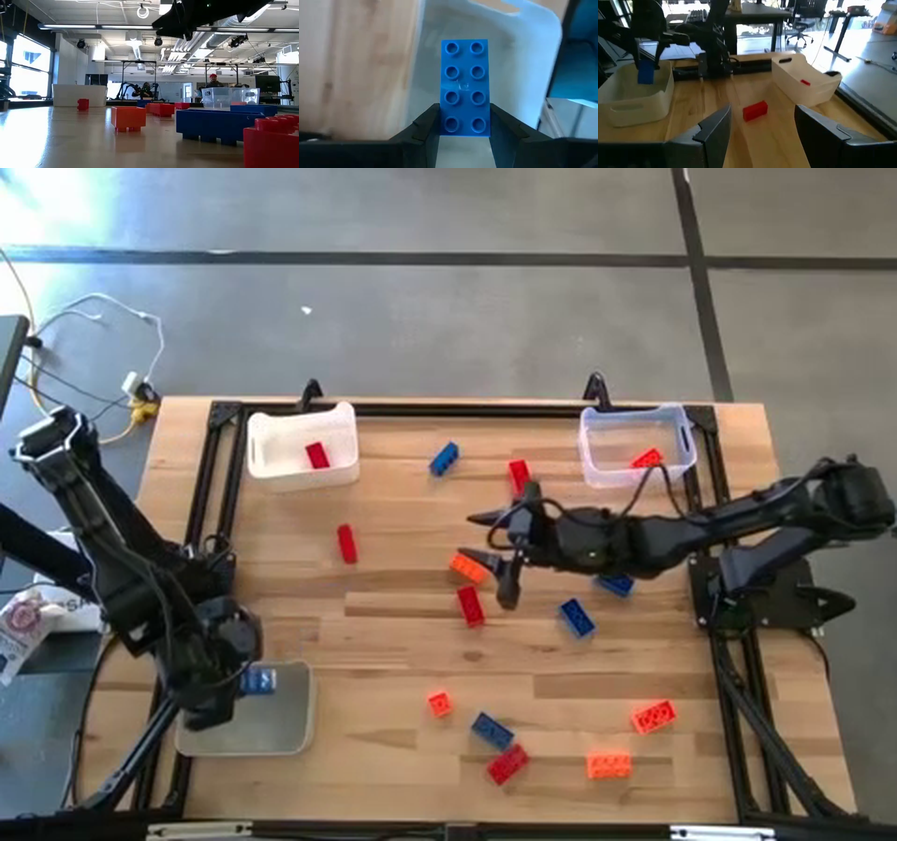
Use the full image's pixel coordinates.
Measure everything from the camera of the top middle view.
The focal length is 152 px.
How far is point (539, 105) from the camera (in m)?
0.175
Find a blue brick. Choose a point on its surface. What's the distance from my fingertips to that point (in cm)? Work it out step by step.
Where the fingertips would meet: at (463, 111), depth ≈ 11.0 cm
Blue brick: at (465, 86), depth ≈ 9.5 cm
Forward = object depth − fingertip depth = 9.5 − 11.0 = -1.5 cm
Right of the fingertips ≈ 0.0 cm
Down from the fingertips ≈ -1.8 cm
Straight-line distance = √(forward² + right² + down²) = √((-1.5)² + 0.0² + (-1.8)²) = 2.3 cm
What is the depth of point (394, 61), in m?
0.201
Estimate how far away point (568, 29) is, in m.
0.260
